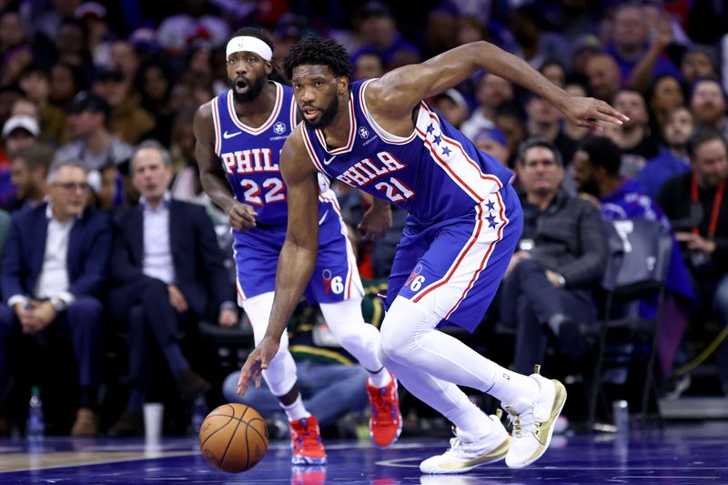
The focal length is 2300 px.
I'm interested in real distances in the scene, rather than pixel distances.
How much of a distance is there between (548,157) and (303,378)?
7.26 feet

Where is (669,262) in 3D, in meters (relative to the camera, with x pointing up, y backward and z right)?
(-0.13, -15.48, 2.05)

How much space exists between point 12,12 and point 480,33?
5.70 metres

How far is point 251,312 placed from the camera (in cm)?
1137

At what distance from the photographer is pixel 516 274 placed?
1468 cm

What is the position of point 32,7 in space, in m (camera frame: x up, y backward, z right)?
(2.67, -26.17, -3.77)

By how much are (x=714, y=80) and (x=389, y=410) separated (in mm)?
7972

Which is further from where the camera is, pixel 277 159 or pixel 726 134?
pixel 726 134

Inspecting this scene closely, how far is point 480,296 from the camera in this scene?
9705 mm

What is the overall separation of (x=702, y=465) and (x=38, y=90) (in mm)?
13643

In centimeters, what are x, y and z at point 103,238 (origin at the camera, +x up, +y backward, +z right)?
(3, -1702, -193)

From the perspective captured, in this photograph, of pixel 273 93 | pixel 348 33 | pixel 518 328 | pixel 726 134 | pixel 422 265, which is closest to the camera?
pixel 422 265

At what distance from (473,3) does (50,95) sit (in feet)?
14.9

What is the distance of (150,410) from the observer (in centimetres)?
1587

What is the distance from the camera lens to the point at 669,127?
1859 centimetres

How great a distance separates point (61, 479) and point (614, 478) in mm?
2441

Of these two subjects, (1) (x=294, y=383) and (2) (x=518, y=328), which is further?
(2) (x=518, y=328)

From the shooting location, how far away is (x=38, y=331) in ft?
54.5

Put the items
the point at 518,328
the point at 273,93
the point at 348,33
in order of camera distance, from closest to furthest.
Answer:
1. the point at 273,93
2. the point at 518,328
3. the point at 348,33

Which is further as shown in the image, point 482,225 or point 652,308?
point 652,308

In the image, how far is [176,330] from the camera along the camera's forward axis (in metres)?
16.2

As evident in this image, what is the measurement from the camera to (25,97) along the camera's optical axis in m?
22.3

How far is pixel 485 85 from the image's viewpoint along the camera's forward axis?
66.3ft
